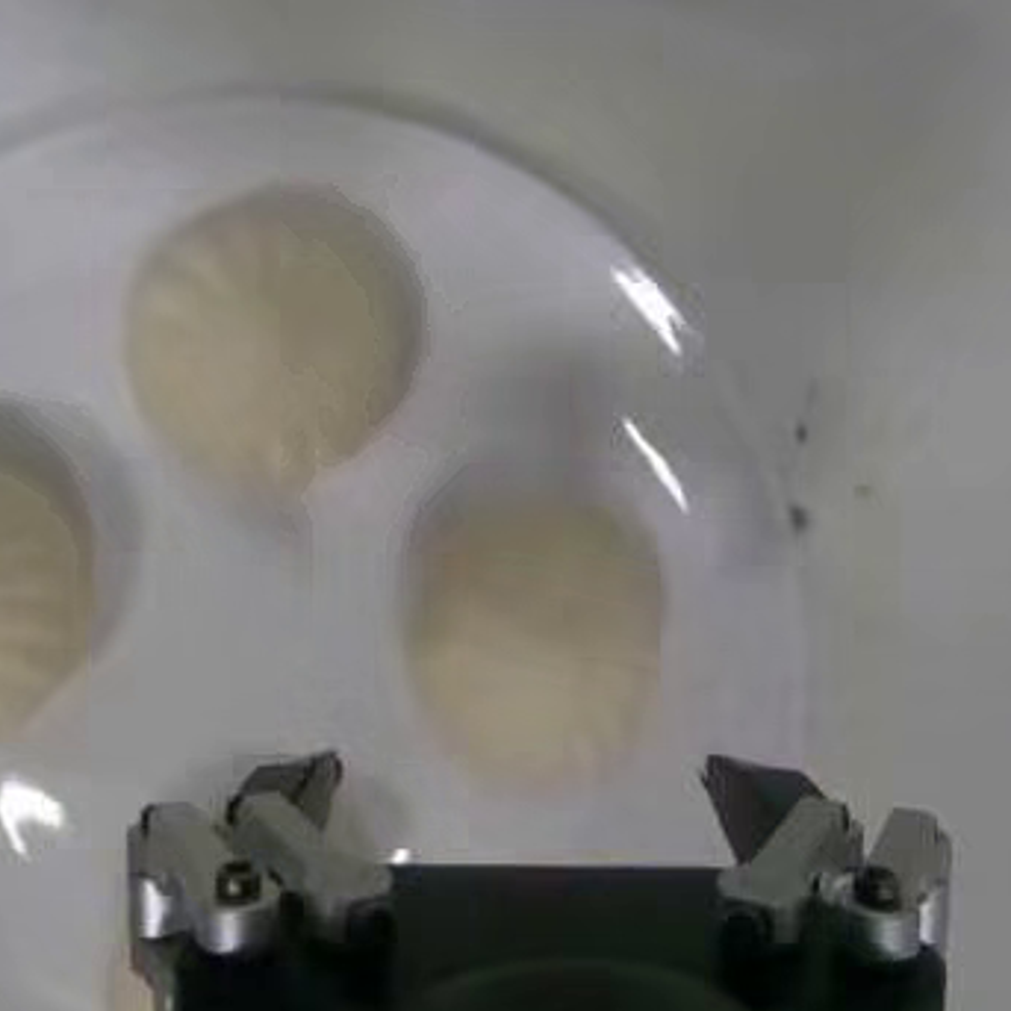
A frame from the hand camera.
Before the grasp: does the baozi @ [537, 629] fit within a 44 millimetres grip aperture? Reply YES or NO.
NO
